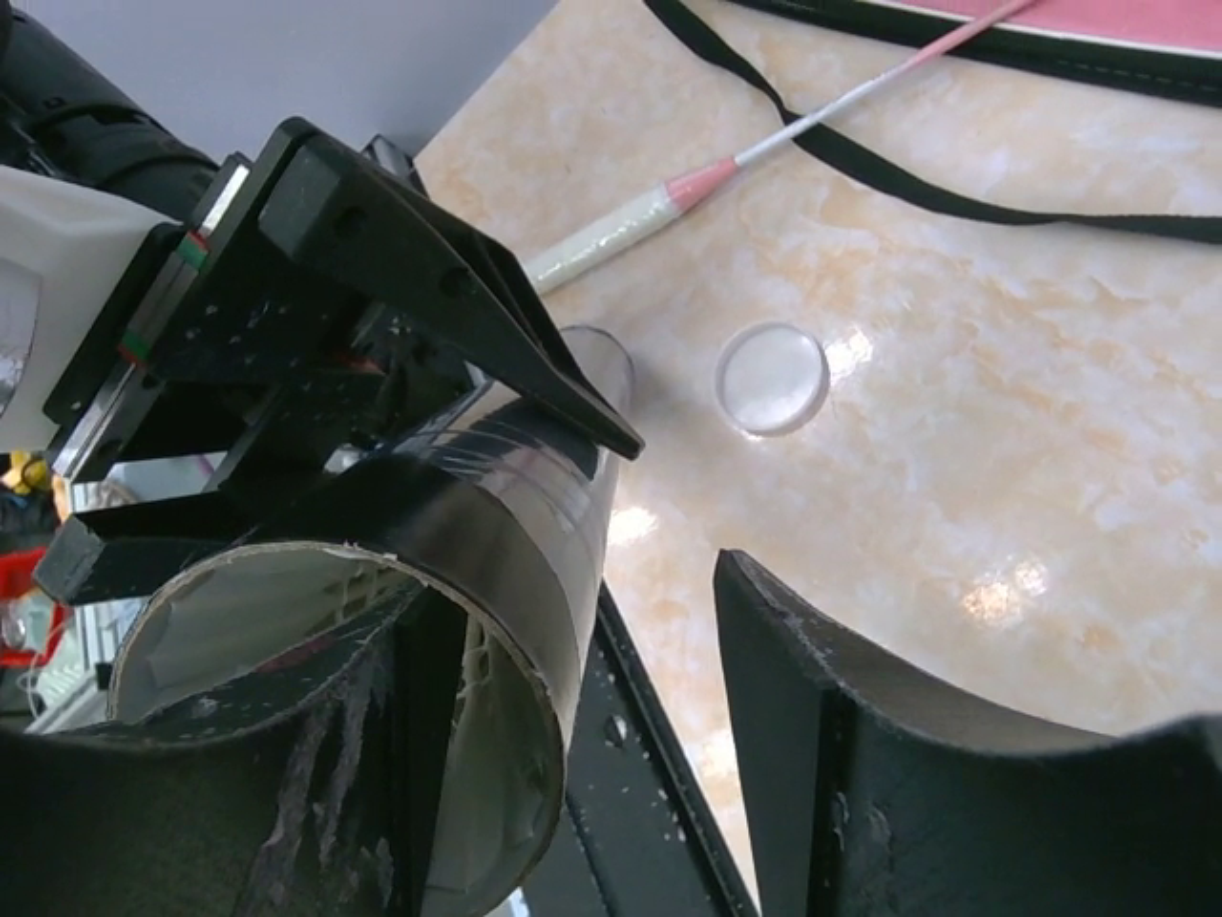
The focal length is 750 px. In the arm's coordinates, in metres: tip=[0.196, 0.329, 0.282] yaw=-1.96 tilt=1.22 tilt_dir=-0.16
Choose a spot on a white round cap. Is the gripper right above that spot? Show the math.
White round cap: pixel (770, 367)
Where the gripper would land: (592, 566)
Error right in the image ≈ -0.047 m, after correcting for the viewing angle (in raw pixels, the point is right of the landing spot)
Error up in the image ≈ 0.152 m
Image right, in the arm's axes = (cos(yaw), sin(yaw)) = (cos(-1.96), sin(-1.96)) = (-0.379, -0.925)
Image up, in the arm's axes = (-sin(yaw), cos(yaw)) = (0.925, -0.379)
Move = error right · image right + error up · image up = -0.047 · (-0.379, -0.925) + 0.152 · (0.925, -0.379) = (0.158, -0.014) m
New position = tip + move = (0.196, 0.329) + (0.158, -0.014) = (0.354, 0.315) m
Length of the move = √(0.158² + (-0.014)²) = 0.159 m
Lined up (within 0.02 m)? 0.159 ≥ 0.02, so no
